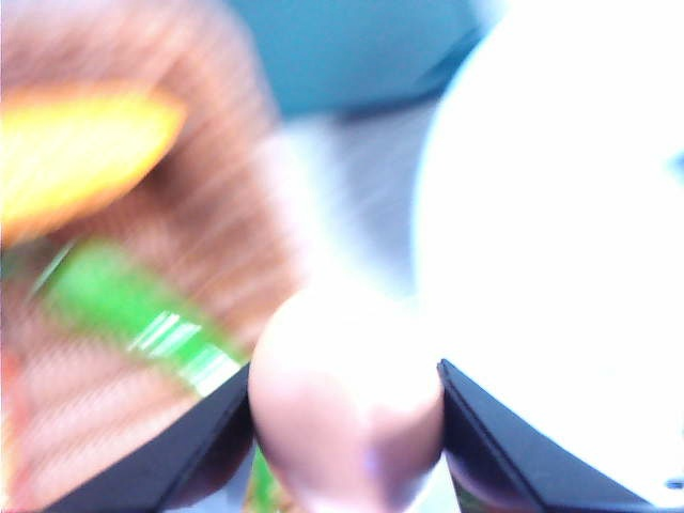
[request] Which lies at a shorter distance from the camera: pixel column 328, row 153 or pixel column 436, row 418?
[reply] Pixel column 436, row 418.
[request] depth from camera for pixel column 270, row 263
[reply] 231 mm.
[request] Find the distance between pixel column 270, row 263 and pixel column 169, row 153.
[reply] 83 mm.
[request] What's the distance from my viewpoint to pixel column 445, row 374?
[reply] 116 mm.
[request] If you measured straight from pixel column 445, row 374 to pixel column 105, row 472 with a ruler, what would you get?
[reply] 73 mm.
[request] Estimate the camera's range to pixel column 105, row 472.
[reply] 76 mm.
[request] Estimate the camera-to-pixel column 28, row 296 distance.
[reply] 223 mm.
